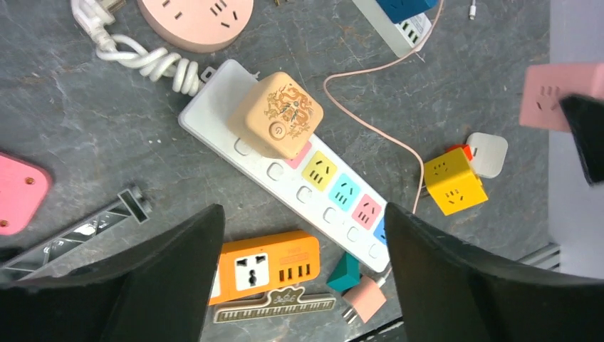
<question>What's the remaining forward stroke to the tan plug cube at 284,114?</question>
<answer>11 cm</answer>
